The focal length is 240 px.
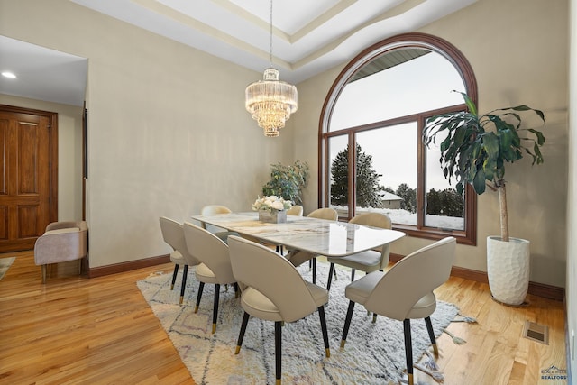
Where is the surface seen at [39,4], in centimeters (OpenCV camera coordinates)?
(-280, -212, 269)

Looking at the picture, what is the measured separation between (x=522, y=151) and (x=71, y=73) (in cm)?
579

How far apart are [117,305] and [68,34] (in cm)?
317

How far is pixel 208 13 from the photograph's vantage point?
10.7ft

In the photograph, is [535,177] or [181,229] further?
[535,177]

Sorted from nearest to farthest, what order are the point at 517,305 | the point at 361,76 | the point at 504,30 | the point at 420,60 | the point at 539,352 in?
the point at 539,352, the point at 517,305, the point at 504,30, the point at 420,60, the point at 361,76

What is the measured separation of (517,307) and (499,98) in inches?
87.2

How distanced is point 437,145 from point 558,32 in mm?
1443

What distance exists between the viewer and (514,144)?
2.29m

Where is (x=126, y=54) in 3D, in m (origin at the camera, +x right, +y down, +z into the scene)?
(-2.19, -1.86, 3.23)

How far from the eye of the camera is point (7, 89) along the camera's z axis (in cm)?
394

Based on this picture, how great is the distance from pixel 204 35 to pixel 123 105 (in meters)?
1.53

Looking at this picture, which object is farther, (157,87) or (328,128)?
(328,128)

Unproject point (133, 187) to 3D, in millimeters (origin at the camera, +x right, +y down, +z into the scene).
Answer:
(-2134, -75, 3299)

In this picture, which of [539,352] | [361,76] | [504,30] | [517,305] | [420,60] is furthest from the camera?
[361,76]

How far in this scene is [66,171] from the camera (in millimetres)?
4656

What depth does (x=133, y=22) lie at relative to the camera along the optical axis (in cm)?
322

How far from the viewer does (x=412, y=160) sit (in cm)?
354

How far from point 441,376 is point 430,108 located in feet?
10.3

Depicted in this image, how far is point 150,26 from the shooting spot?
3.31 m

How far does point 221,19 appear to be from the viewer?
337cm

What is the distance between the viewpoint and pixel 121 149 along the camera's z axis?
10.5ft
